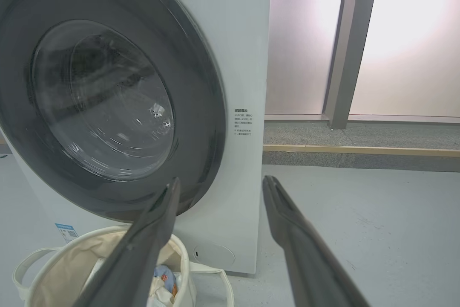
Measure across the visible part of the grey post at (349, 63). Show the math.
Actual span: about 15.0 cm
Edges: (331, 60), (360, 66)
Span in the image = sqrt((360 - 331)^2 + (66 - 60)^2) = 30 px
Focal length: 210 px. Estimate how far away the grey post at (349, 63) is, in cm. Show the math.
Depth = focal length * actual span / span in the image = 210 * 15.0 / 30 = 105.0 cm
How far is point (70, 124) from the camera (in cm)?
46.1
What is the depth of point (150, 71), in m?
0.37
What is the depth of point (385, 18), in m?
0.94
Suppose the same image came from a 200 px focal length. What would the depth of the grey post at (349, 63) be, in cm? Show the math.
Depth = focal length * actual span / span in the image = 200 * 15.0 / 30 = 100.0 cm
